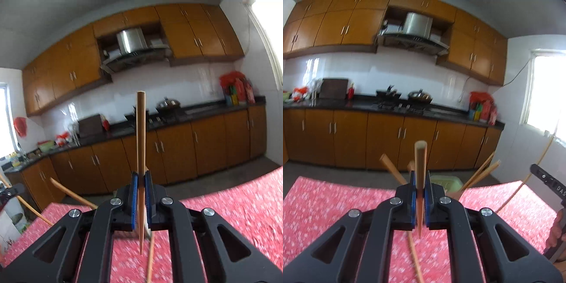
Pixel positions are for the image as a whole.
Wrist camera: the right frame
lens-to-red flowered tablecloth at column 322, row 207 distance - 0.29m.
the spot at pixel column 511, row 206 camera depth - 0.48m.
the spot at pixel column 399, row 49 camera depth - 1.55m.
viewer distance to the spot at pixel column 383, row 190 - 0.46m.
